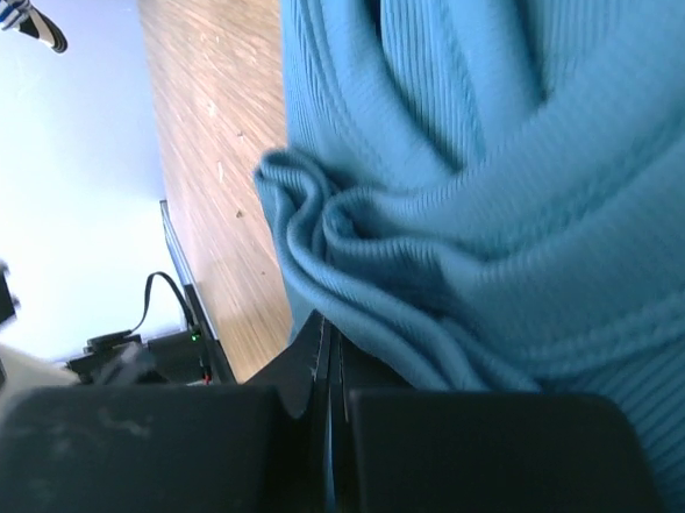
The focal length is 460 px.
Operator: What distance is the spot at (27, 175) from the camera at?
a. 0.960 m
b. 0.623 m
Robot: b.
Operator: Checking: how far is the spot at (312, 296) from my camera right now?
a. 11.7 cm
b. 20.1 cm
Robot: a.
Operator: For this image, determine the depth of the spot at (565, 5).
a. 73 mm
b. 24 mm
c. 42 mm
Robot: a.
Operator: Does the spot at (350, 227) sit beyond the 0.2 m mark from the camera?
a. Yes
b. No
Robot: b.
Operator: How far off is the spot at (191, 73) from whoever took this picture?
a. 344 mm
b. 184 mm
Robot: a.
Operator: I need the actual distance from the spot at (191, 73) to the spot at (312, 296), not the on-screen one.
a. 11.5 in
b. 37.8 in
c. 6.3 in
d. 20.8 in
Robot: a.
